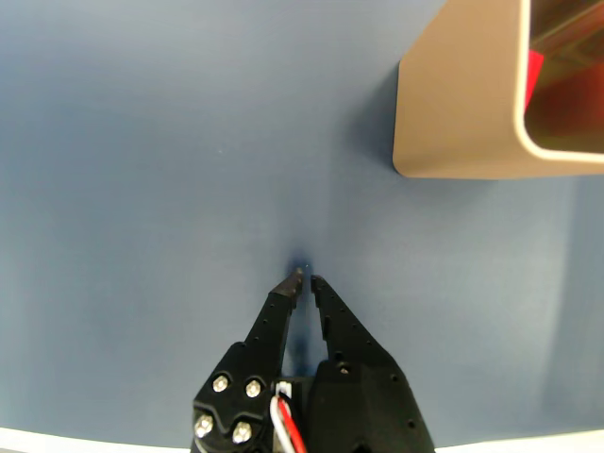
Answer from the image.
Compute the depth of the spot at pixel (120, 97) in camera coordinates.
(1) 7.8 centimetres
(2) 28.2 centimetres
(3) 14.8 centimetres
3
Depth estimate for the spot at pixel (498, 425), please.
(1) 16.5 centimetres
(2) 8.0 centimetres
1
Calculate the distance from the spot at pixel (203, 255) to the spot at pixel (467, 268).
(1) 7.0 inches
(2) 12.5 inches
1
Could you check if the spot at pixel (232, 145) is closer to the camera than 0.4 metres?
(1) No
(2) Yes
2
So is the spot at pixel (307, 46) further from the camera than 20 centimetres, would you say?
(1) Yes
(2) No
2
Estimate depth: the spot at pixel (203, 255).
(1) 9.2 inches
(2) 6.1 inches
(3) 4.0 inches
2
